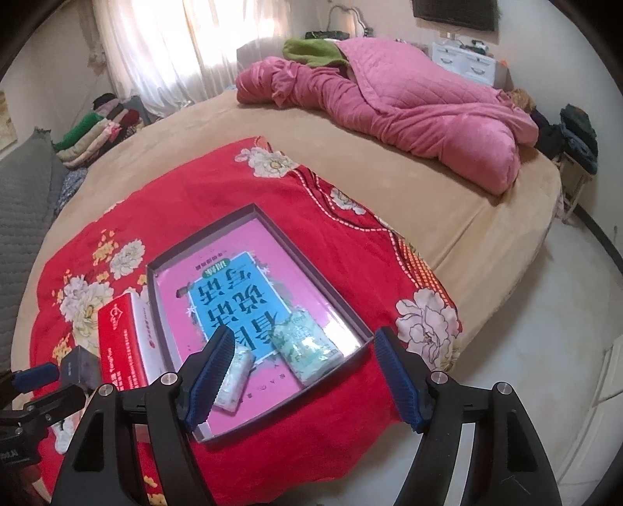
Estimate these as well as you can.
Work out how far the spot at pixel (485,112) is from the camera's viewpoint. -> 37.1 centimetres
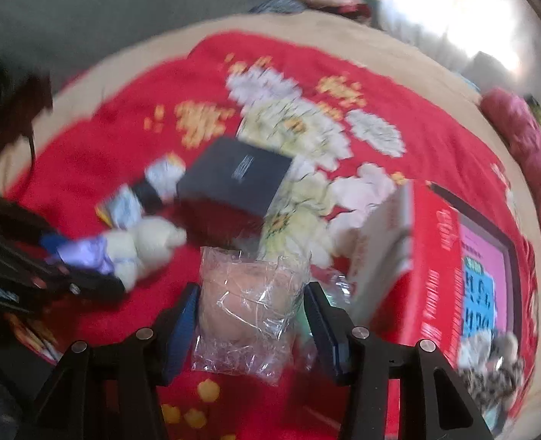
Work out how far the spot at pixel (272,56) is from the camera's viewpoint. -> 42.6 centimetres
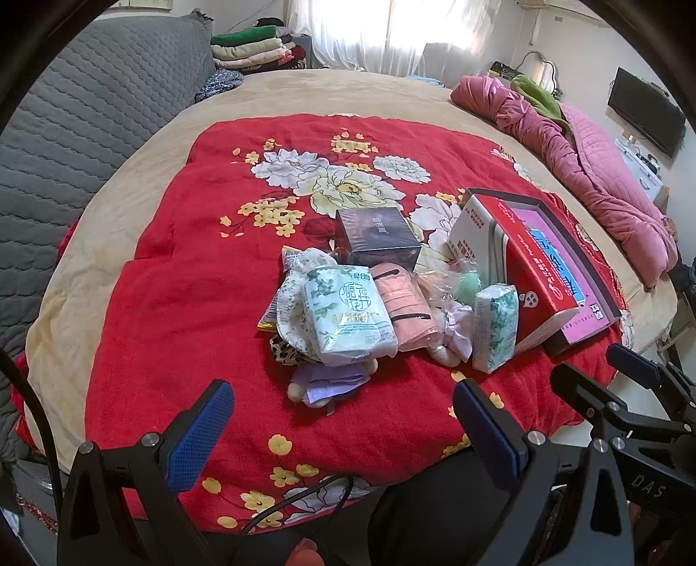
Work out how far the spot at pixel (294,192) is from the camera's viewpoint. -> 39.5 centimetres
